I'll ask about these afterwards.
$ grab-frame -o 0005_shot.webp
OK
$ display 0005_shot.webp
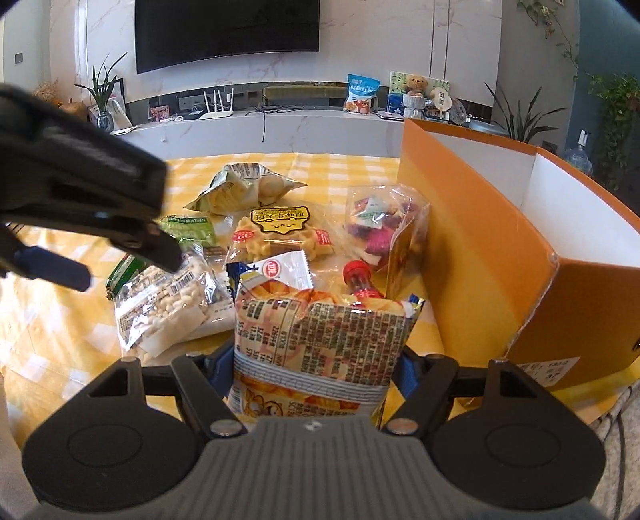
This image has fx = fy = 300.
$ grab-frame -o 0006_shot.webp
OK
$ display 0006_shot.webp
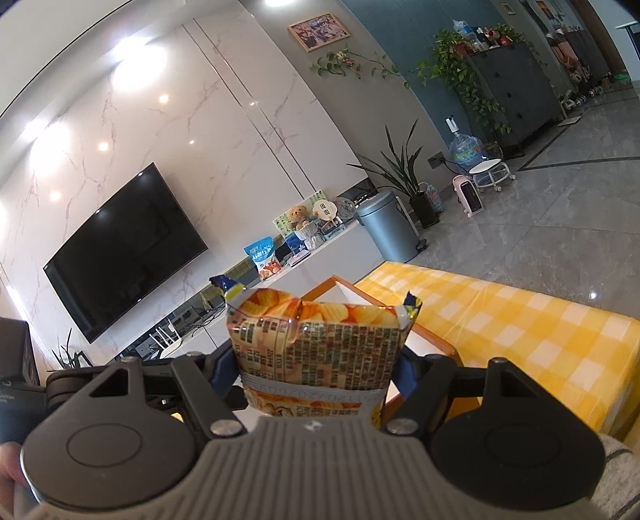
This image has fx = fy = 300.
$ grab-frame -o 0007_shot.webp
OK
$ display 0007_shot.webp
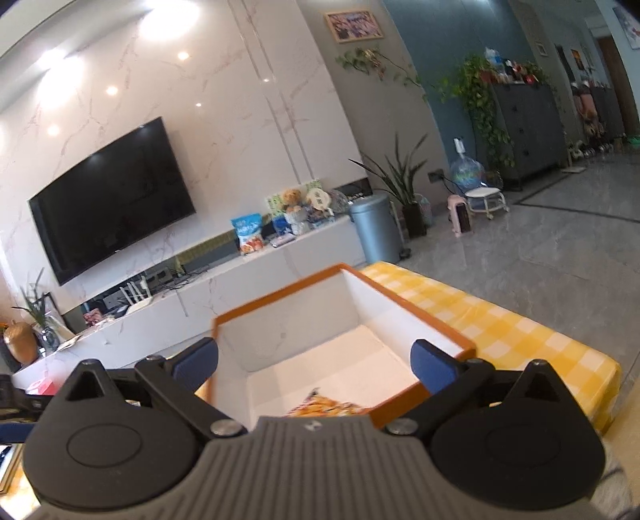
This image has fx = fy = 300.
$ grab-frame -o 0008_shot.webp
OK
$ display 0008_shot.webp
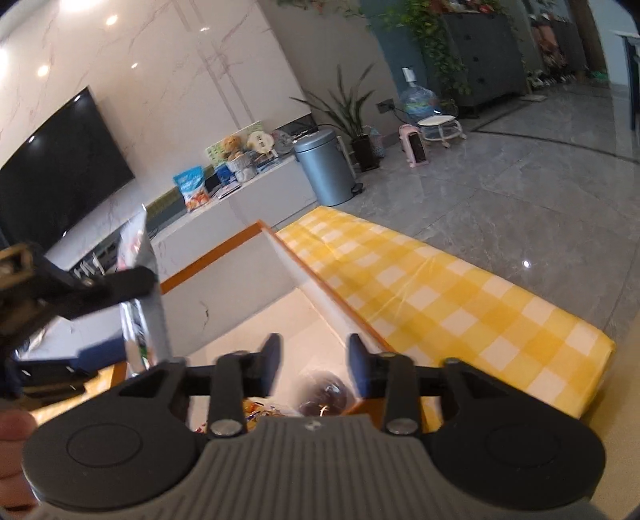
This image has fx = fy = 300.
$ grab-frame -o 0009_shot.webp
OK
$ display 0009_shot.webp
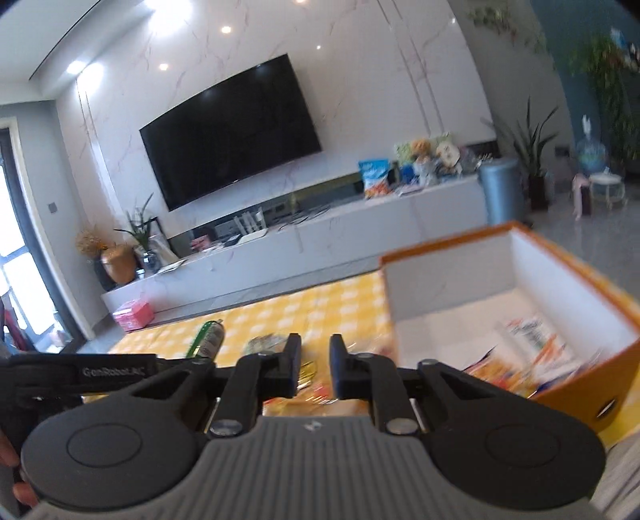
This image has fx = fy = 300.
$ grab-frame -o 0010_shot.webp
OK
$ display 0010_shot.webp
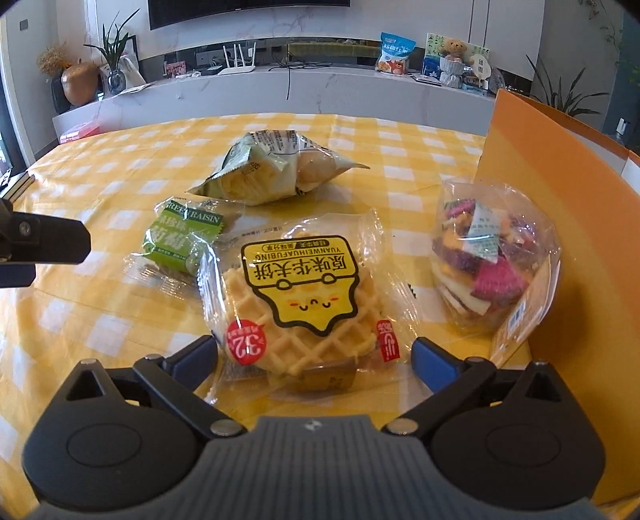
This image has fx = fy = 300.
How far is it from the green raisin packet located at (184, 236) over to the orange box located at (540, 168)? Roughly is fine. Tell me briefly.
Roughly 0.2 meters.
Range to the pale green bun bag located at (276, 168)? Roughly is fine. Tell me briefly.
That's 0.2 meters.
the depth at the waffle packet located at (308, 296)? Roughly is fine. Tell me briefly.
Around 0.1 meters.
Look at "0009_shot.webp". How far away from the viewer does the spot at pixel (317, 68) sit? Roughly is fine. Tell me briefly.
Depth: 1.5 meters.
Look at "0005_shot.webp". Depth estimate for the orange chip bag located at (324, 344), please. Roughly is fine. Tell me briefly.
Roughly 0.1 meters.
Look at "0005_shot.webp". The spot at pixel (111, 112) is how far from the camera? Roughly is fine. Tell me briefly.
Around 1.5 meters.
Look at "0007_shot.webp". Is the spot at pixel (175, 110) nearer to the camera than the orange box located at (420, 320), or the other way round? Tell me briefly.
The orange box located at (420, 320), it seems.
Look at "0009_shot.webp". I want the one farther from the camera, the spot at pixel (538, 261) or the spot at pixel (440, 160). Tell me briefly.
The spot at pixel (440, 160) is farther.
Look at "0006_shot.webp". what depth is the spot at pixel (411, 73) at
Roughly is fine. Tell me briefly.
Depth: 1.9 meters.
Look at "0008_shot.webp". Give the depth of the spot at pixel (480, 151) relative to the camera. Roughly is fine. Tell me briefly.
Its depth is about 1.4 meters.
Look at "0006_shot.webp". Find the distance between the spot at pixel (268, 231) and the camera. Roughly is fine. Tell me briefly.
It's roughly 1.9 meters from the lens.
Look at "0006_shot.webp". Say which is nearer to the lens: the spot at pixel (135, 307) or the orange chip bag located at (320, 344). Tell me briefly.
It looks like the orange chip bag located at (320, 344) is nearer.
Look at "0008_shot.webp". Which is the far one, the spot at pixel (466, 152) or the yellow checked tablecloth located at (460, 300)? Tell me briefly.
The spot at pixel (466, 152).
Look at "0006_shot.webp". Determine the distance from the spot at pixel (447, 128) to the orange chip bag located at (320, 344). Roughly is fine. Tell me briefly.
Close to 2.5 meters.
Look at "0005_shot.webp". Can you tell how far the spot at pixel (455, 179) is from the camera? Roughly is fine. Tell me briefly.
It's 0.2 meters away.
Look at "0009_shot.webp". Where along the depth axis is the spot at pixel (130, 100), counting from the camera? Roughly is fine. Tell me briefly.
It's roughly 1.7 meters from the lens.
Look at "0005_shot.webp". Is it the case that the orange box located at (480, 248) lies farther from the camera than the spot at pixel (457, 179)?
No.
